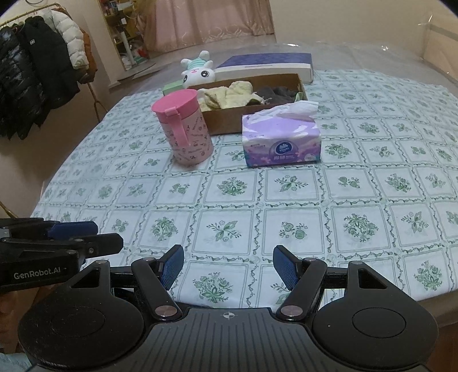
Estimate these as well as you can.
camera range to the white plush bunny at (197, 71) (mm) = 637
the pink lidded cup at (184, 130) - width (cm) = 8.1
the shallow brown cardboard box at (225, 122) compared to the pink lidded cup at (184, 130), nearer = pink lidded cup
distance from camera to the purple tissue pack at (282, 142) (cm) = 34.0
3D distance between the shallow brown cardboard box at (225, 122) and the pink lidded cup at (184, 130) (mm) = 121
